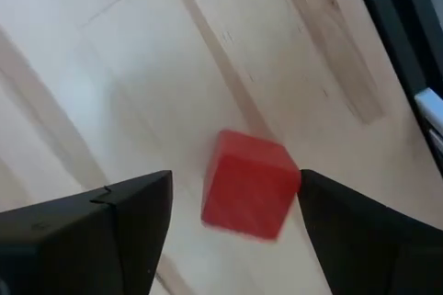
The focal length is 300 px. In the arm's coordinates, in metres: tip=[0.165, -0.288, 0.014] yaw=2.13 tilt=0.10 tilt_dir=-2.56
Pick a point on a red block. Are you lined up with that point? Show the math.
Red block: pixel (249, 185)
Spot straight below the gripper: (236, 184)
Error right in the image ≈ 0.003 m
Error up in the image ≈ 0.005 m
Image right, in the arm's axes = (cos(yaw), sin(yaw)) = (cos(2.13), sin(2.13)) = (-0.531, 0.848)
Image up, in the arm's axes = (-sin(yaw), cos(yaw)) = (-0.848, -0.531)
Move = error right * image right + error up * image up = 0.003 * (-0.531, 0.848) + 0.005 * (-0.848, -0.531) = (-0.006, 0.000) m
New position = tip + move = (0.165, -0.288) + (-0.006, 0.000) = (0.159, -0.288) m
Distance to move = sqrt((-0.006)^2 + 0.000^2) = 0.006 m
Lined up (within 0.02 m)? 0.006 < 0.02, so yes
